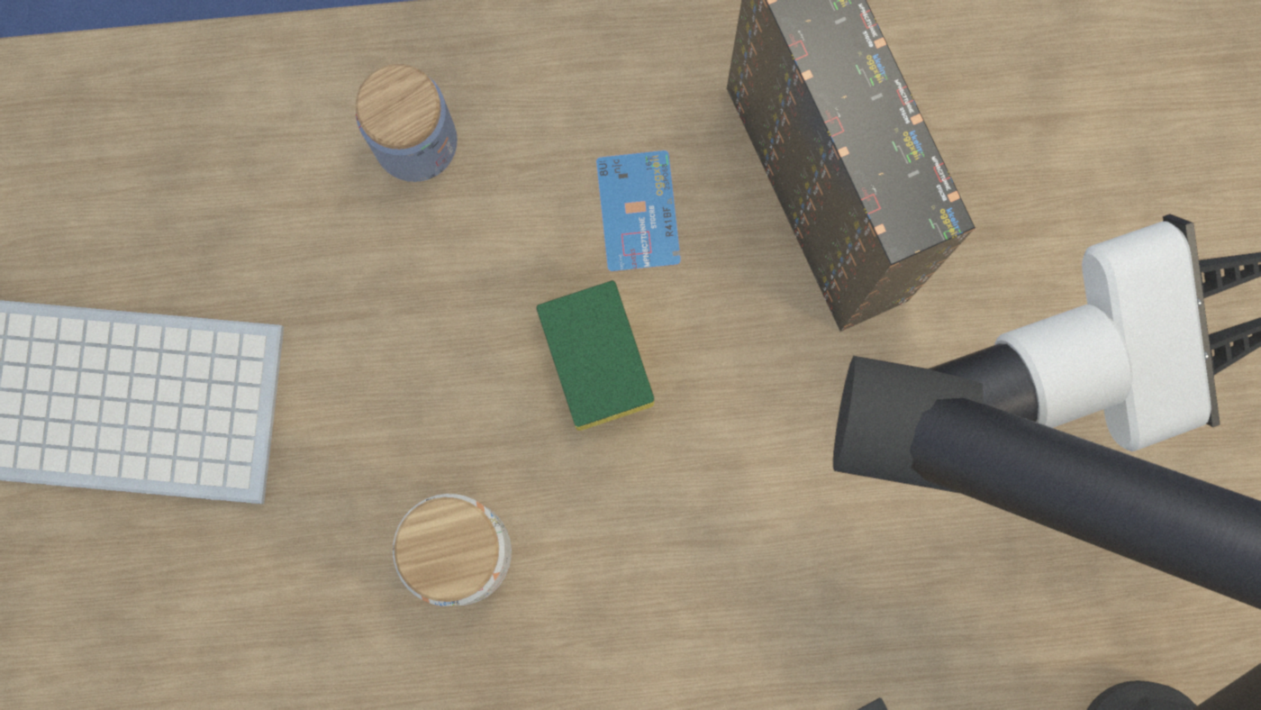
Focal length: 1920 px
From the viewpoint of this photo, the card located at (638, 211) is 142 centimeters away.
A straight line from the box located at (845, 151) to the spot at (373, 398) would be 44 centimeters long.
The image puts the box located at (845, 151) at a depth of 113 centimeters.
